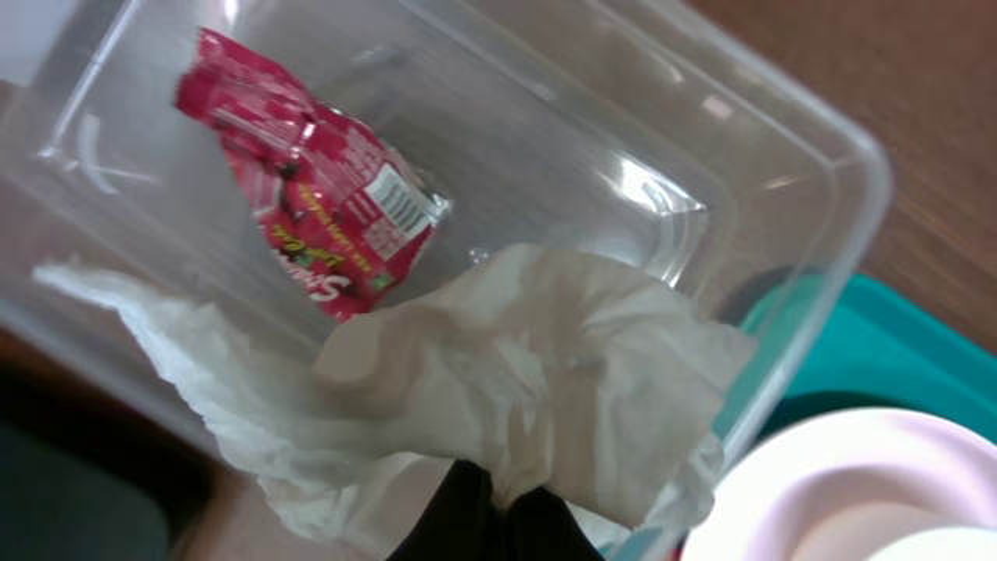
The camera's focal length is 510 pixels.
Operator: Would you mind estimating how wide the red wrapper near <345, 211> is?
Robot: 5.5 centimetres
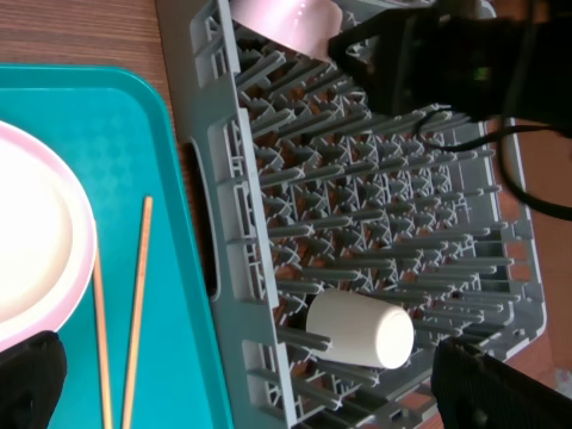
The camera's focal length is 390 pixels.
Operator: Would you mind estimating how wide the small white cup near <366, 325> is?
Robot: 6.5 centimetres
